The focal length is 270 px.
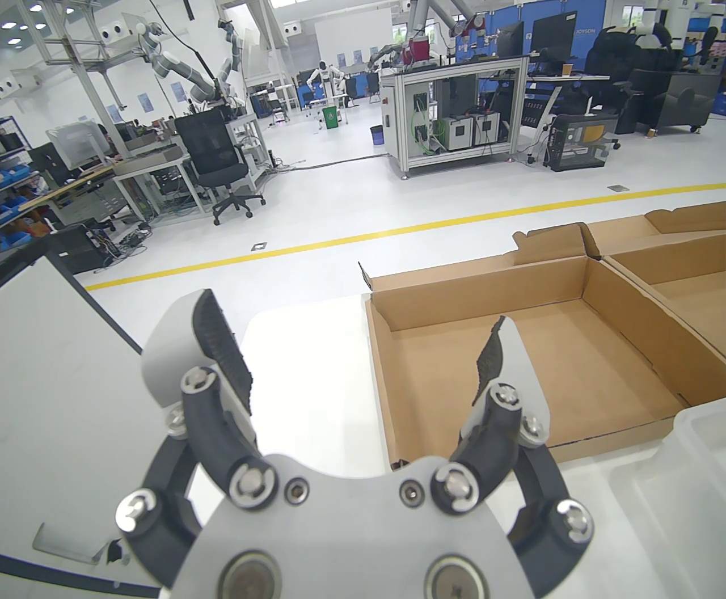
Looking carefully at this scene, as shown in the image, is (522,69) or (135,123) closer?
(522,69)

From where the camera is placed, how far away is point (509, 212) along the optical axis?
2.017m

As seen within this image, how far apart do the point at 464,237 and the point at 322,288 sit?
3.405ft

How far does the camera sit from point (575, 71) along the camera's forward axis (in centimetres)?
225.2

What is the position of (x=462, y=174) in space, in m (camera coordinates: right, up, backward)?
(1.085, 1.279, -2.662)

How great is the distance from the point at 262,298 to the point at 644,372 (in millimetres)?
1729

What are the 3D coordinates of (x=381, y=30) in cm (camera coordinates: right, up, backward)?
(51.6, 509.0, -476.3)

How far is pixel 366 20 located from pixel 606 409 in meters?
6.951

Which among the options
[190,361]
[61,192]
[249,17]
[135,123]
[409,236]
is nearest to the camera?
[190,361]

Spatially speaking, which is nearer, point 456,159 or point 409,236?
point 409,236

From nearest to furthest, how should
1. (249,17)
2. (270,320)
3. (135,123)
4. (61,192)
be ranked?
(270,320) < (61,192) < (135,123) < (249,17)

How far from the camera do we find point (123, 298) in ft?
6.763

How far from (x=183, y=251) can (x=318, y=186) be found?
5.353 ft

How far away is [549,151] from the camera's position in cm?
249.1

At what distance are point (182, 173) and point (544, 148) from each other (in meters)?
3.859

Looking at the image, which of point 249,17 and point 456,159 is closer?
point 456,159

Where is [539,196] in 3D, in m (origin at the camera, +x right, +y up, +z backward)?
(1.498, 0.860, -2.119)

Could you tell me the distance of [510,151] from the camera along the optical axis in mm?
2771

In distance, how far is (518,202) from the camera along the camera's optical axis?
6.897 ft

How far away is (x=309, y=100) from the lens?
582.3cm

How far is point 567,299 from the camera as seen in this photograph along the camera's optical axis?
38.7 cm

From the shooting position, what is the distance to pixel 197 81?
2.633 metres

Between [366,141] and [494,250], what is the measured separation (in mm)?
3427
